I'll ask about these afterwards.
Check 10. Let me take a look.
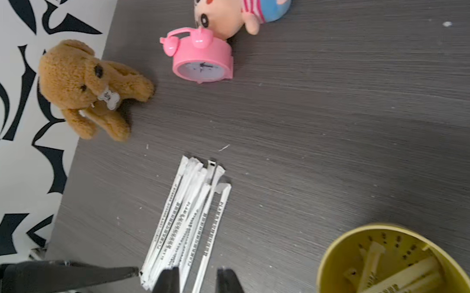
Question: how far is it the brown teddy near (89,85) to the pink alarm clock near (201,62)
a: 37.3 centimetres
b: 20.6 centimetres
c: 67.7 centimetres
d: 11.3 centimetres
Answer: b

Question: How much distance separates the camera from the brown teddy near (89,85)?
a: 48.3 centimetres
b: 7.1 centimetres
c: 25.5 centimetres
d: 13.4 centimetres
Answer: a

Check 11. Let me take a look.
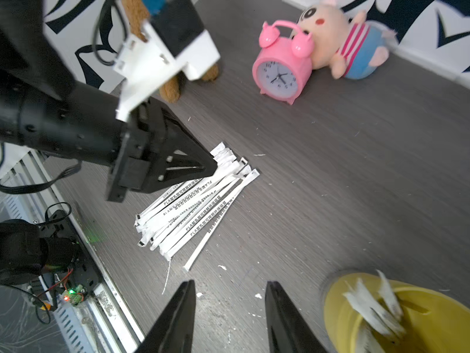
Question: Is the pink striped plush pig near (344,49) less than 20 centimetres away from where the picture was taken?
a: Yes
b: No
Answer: b

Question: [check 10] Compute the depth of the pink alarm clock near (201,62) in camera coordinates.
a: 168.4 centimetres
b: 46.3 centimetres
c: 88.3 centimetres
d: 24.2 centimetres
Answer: b

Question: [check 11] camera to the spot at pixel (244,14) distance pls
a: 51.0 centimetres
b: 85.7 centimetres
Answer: a

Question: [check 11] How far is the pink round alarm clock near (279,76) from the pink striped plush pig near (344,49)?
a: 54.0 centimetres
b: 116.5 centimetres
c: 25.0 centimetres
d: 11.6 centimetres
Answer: d

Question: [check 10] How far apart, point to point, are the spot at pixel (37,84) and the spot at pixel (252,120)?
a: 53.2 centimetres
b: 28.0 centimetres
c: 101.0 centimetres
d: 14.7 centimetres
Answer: a

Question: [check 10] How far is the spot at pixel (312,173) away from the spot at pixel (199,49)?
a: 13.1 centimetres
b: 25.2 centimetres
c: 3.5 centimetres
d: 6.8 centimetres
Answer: b

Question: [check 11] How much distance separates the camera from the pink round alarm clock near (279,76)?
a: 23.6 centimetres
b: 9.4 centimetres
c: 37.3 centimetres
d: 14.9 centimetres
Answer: c

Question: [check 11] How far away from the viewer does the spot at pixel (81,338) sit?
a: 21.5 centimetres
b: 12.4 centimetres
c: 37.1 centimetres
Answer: c

